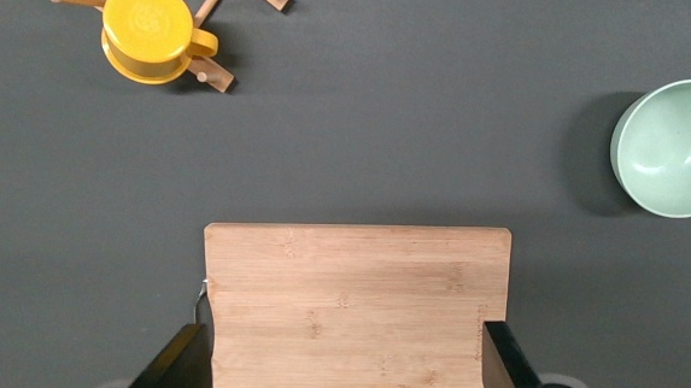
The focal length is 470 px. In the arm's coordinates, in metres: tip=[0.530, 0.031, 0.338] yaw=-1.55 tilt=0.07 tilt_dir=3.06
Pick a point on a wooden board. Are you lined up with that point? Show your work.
Wooden board: pixel (347, 324)
Where the gripper would land: (370, 185)
Gap right in the image ≈ -0.027 m
Gap up in the image ≈ -0.155 m
Image right, in the arm's axes = (cos(yaw), sin(yaw)) = (cos(-1.55), sin(-1.55)) = (0.021, -1.000)
Image up, in the arm's axes = (-sin(yaw), cos(yaw)) = (1.000, 0.021)
Move = gap right · image right + gap up · image up = -0.027 · (0.021, -1.000) + (-0.155) · (1.000, 0.021) = (-0.156, 0.024) m
Goal = tip + move = (0.530, 0.031) + (-0.156, 0.024) = (0.374, 0.055) m
Distance to move = √((-0.156)² + 0.024²) = 0.158 m
Lined up (within 0.02 m)? 0.158 ≥ 0.02, so no
